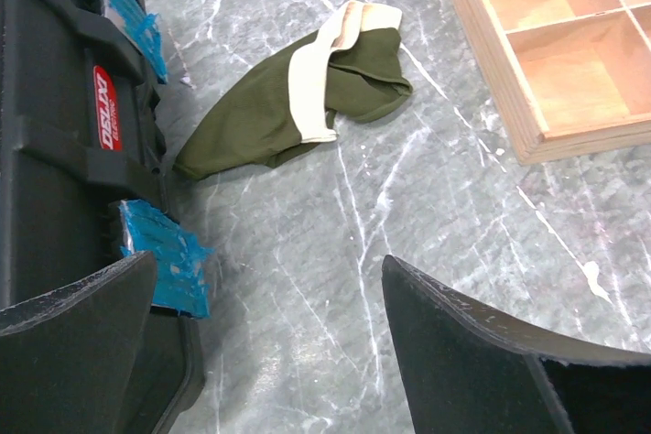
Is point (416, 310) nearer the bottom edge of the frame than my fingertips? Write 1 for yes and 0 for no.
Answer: 1.
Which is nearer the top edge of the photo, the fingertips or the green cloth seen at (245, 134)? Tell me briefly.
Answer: The green cloth seen at (245, 134) is closer to the top edge than the fingertips.
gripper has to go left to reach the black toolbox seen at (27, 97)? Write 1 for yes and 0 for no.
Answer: 1
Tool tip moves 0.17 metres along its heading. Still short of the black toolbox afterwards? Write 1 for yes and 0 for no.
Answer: 0
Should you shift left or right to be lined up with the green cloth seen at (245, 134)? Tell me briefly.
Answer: Left, as far as I can tell.
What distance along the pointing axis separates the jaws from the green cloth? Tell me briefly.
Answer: Approx. 0.224 metres.
